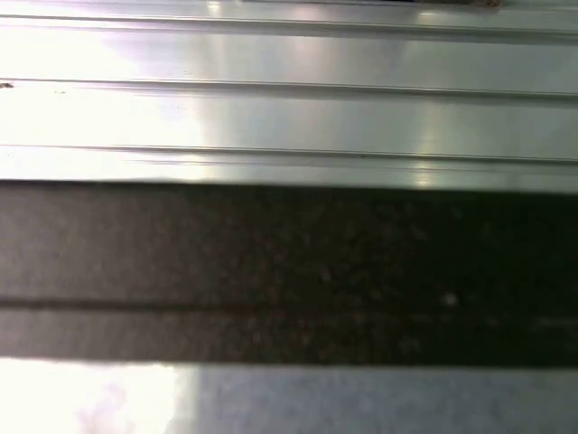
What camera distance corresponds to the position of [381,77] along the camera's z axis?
21.1 centimetres

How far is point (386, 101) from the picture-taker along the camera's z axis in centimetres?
21.0

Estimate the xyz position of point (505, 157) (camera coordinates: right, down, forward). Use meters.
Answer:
(0.126, -0.037, 0.206)

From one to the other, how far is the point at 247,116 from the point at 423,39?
0.379 feet

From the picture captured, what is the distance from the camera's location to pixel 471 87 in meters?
0.21

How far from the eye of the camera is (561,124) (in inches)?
8.18

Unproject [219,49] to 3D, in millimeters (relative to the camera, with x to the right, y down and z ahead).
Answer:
(-42, -104, 213)

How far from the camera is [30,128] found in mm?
210

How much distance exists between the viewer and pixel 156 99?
211mm

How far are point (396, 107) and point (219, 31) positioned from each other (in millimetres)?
115

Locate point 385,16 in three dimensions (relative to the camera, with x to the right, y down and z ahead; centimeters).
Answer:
(5.8, -12.4, 21.4)

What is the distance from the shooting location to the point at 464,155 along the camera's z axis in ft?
0.68

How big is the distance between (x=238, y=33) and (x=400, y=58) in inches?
3.86

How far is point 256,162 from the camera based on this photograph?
0.682 ft

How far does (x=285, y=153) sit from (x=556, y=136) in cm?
15.9

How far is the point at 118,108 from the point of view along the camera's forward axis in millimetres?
211

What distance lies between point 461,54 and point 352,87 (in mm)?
69

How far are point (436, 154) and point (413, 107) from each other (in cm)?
3.1
